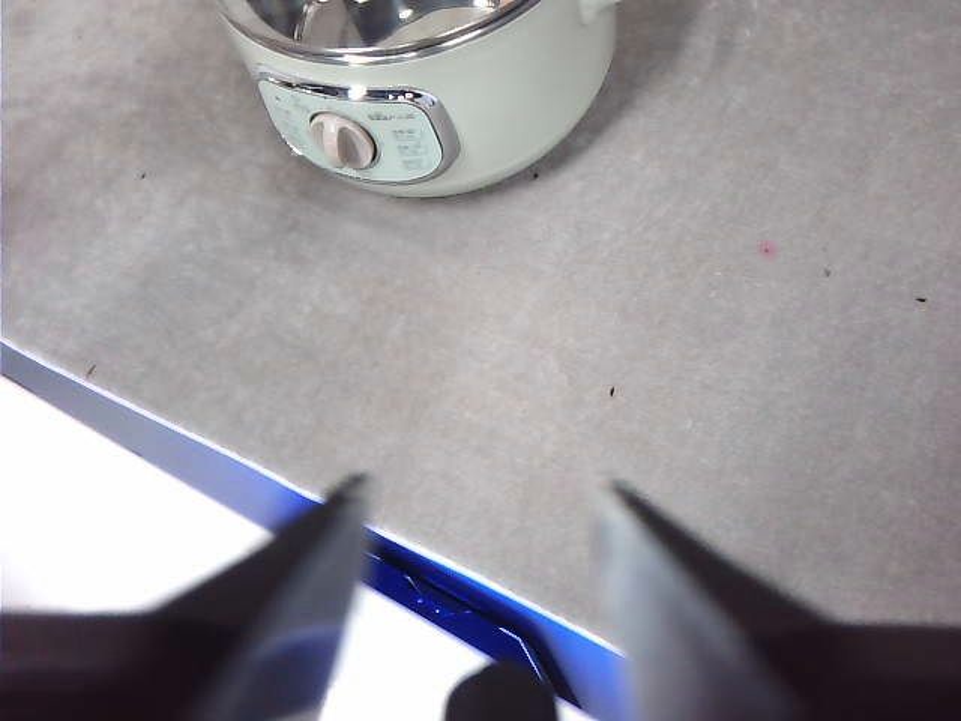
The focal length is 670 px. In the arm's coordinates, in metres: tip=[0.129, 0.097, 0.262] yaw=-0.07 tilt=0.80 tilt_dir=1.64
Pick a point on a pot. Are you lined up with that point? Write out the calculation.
Pot: at (406, 96)
Spot straight below the gripper: (551, 600)
Error right in the picture ≈ -0.065 m
Error up in the picture ≈ 0.242 m
Picture right, in the arm's axes = (cos(yaw), sin(yaw)) = (cos(-0.07), sin(-0.07)) = (0.998, -0.070)
Picture up, in the arm's axes = (-sin(yaw), cos(yaw)) = (0.070, 0.998)
Move = error right * picture right + error up * picture up = -0.065 * (0.998, -0.070) + 0.242 * (0.070, 0.998) = (-0.048, 0.246) m
New position = tip + move = (0.129, 0.097) + (-0.048, 0.246) = (0.081, 0.343) m
Distance to move = sqrt((-0.048)^2 + 0.246^2) = 0.251 m
Lined up (within 0.02 m)? 0.251 >= 0.02, so no
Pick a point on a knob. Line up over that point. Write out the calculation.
Knob: at (349, 146)
Spot straight below the gripper: (551, 600)
Error right in the picture ≈ -0.107 m
Error up in the picture ≈ 0.242 m
Picture right, in the arm's axes = (cos(yaw), sin(yaw)) = (cos(-0.07), sin(-0.07)) = (0.998, -0.070)
Picture up, in the arm's axes = (-sin(yaw), cos(yaw)) = (0.070, 0.998)
Move = error right * picture right + error up * picture up = -0.107 * (0.998, -0.070) + 0.242 * (0.070, 0.998) = (-0.090, 0.249) m
New position = tip + move = (0.129, 0.097) + (-0.090, 0.249) = (0.039, 0.346) m
Distance to move = sqrt((-0.090)^2 + 0.249^2) = 0.265 m
Lined up already (within 0.02 m)? 0.265 >= 0.02, so no
